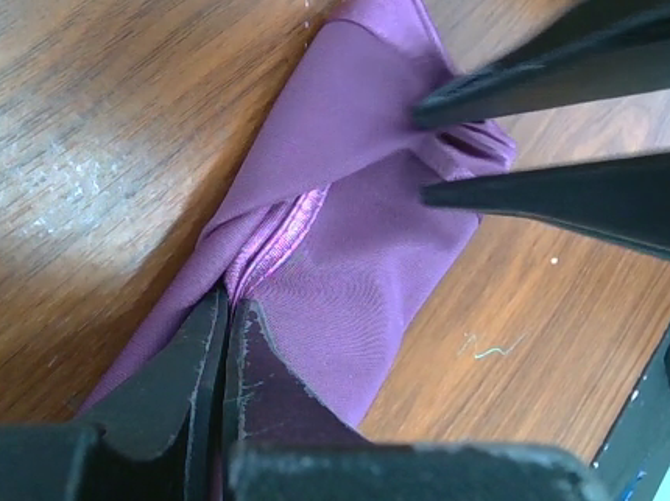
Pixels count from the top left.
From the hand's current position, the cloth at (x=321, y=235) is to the right.
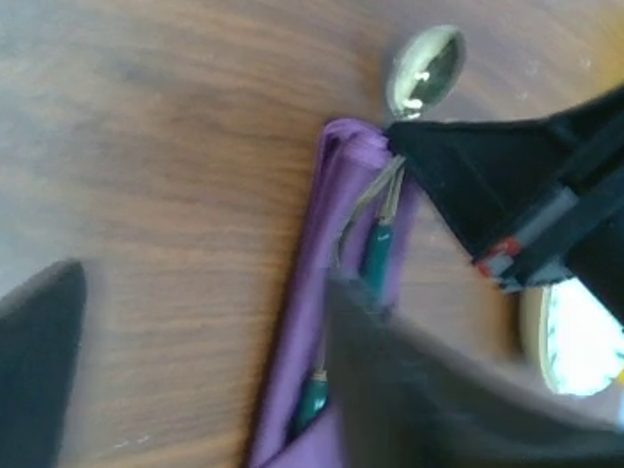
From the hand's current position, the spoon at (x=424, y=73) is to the right.
